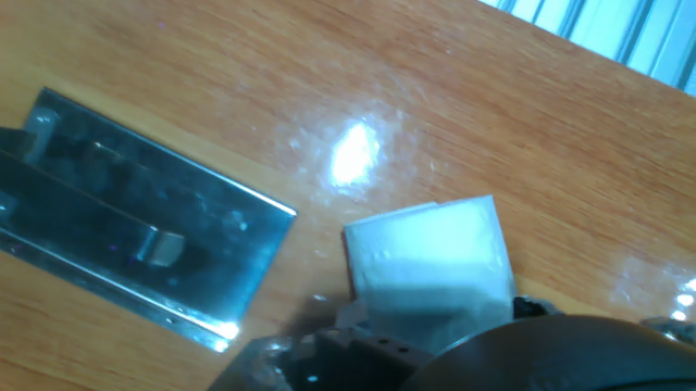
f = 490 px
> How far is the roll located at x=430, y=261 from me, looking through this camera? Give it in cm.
22.7 cm
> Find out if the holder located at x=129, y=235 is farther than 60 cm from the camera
no
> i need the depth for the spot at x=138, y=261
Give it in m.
0.297 m
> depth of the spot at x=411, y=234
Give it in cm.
23.1 cm
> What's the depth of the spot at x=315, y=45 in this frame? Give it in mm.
316 mm
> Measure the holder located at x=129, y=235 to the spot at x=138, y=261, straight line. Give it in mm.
17 mm
